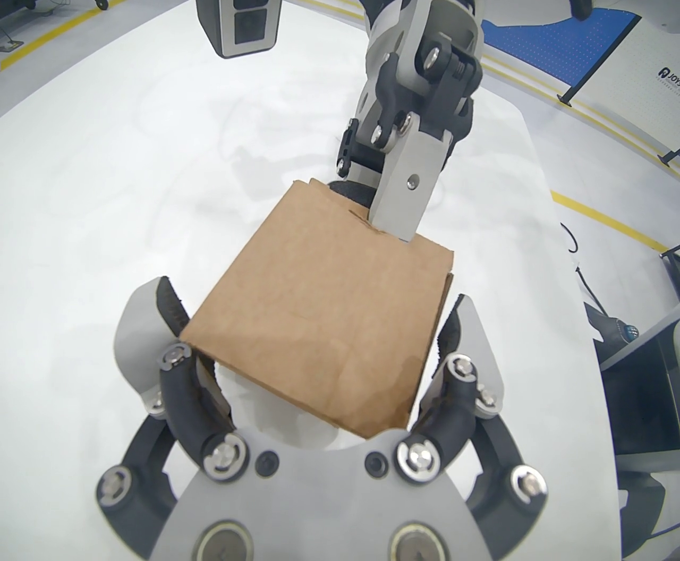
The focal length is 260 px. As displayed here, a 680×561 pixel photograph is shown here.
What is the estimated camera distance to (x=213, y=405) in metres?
0.073

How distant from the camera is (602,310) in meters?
1.084

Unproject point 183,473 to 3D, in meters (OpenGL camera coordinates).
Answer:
(-0.071, -0.095, -0.122)

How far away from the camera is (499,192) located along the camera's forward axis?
30.7 cm

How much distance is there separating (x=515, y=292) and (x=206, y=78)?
0.390 m

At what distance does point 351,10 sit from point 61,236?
3.085 meters

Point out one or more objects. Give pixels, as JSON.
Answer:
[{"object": "carton", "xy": [324, 313]}]

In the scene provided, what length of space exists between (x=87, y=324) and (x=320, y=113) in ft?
0.951

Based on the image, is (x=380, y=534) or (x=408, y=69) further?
(x=408, y=69)

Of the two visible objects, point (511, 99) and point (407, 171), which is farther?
point (511, 99)

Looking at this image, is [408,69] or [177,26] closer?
[408,69]

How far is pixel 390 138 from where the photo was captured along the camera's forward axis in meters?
0.103

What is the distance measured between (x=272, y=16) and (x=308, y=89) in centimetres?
21.2

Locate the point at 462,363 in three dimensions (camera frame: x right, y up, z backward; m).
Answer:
(0.046, -0.026, -0.084)

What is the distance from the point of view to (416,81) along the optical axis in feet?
0.314

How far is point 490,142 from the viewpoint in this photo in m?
0.360

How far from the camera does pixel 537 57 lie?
2.110 metres

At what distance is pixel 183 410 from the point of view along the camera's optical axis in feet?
0.222
